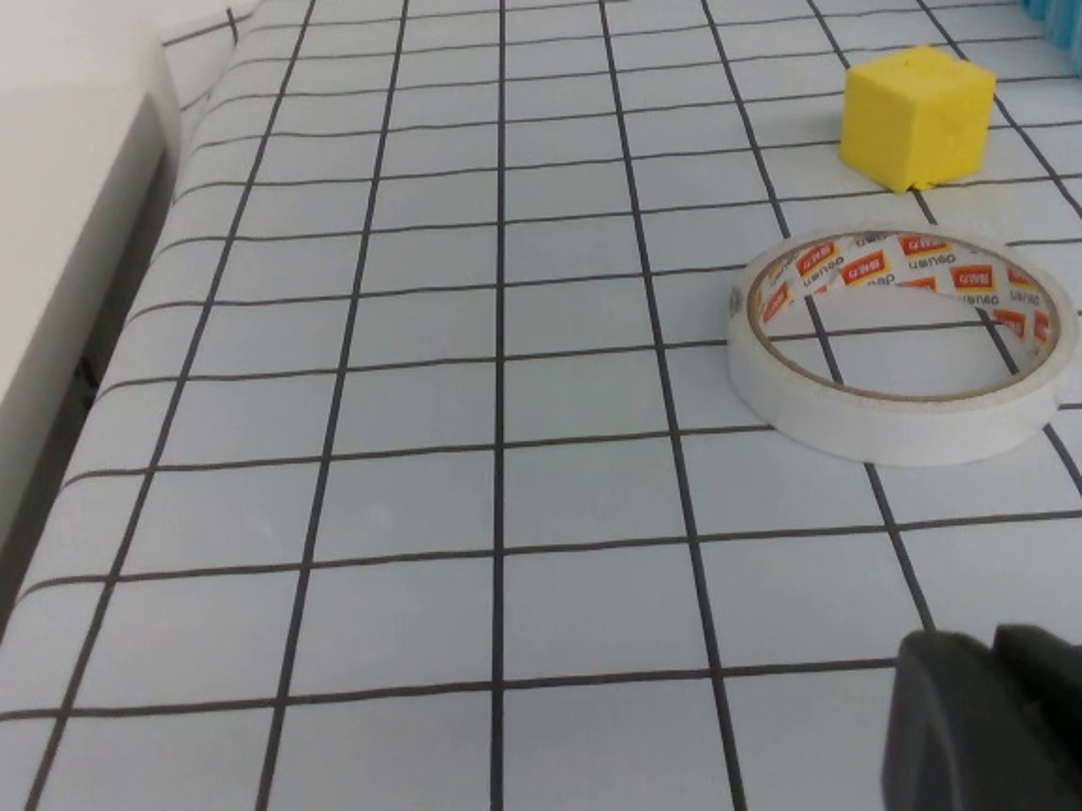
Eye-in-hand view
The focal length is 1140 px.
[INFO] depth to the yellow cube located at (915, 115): 0.407 meters
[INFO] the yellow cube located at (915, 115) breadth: 0.051 meters
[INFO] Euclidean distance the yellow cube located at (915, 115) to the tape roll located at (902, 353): 0.104 meters
